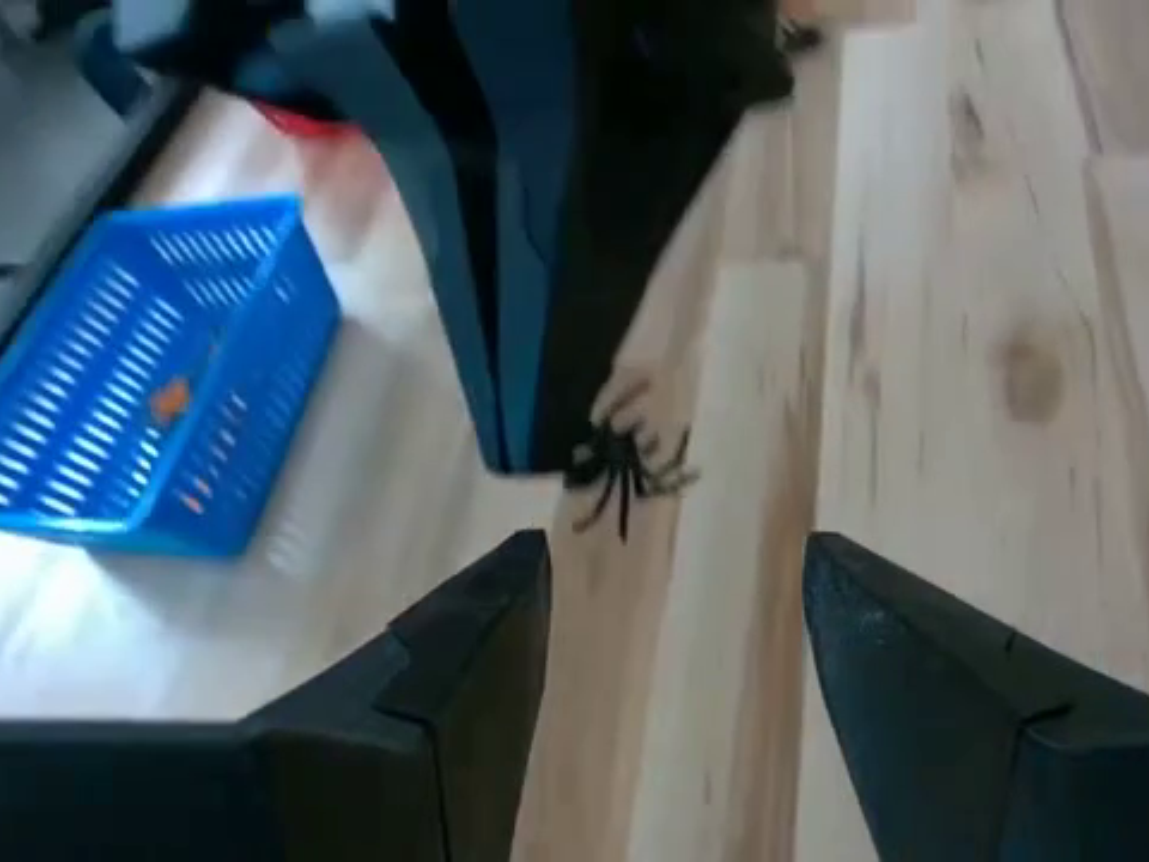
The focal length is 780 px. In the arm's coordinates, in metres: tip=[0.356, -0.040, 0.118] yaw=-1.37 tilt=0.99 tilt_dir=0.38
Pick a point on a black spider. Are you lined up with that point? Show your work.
Black spider: at (628, 463)
Spot straight below the gripper: (781, 770)
Gap right in the picture ≈ -0.013 m
Gap up in the picture ≈ 0.032 m
Picture right, in the arm's axes = (cos(yaw), sin(yaw)) = (cos(-1.37), sin(-1.37)) = (0.199, -0.980)
Picture up, in the arm's axes = (-sin(yaw), cos(yaw)) = (0.980, 0.199)
Move = gap right · picture right + gap up · picture up = -0.013 · (0.199, -0.980) + 0.032 · (0.980, 0.199) = (0.029, 0.019) m
Target = tip + move = (0.356, -0.040) + (0.029, 0.019) = (0.385, -0.021) m
Length of the move = √(0.029² + 0.019²) = 0.035 m
Lined up (within 0.02 m)? 0.035 ≥ 0.02, so no
